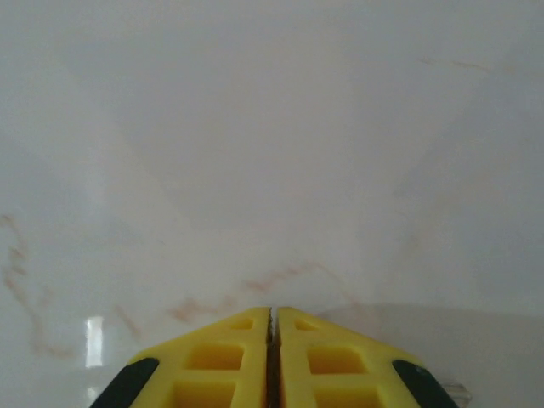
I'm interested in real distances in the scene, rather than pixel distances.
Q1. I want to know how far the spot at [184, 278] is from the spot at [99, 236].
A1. 3.2 centimetres

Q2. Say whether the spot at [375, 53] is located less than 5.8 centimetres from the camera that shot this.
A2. no

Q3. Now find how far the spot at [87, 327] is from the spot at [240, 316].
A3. 4.9 centimetres

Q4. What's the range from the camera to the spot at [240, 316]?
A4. 8.3 centimetres

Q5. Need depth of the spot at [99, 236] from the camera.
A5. 10.7 centimetres

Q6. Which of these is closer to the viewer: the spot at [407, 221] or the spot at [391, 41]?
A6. the spot at [407, 221]

